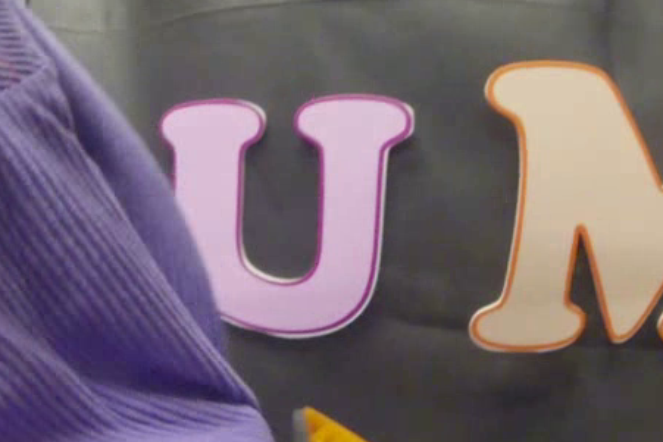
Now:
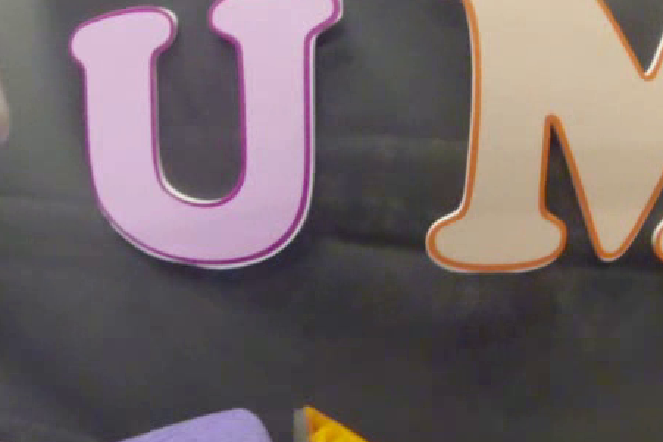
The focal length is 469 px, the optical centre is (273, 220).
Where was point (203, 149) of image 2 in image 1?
[283, 234]
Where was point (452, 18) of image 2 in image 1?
[505, 137]
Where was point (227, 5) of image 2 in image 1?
[312, 110]
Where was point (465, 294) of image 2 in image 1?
[498, 366]
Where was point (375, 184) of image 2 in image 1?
[430, 273]
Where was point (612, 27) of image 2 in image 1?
[639, 145]
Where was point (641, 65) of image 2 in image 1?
[661, 178]
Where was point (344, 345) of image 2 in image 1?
[393, 407]
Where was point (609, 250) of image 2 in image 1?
[619, 334]
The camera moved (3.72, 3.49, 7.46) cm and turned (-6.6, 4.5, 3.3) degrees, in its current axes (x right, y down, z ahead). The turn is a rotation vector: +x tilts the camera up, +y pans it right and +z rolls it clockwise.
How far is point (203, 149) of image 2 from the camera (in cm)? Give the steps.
Same point in image 1: (283, 234)
Lens distortion: too large to triangulate
Depth by eye ≈ 43.5 cm
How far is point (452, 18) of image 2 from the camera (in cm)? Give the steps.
Same point in image 1: (505, 137)
Lens distortion: too large to triangulate
Depth by eye ≈ 32.0 cm
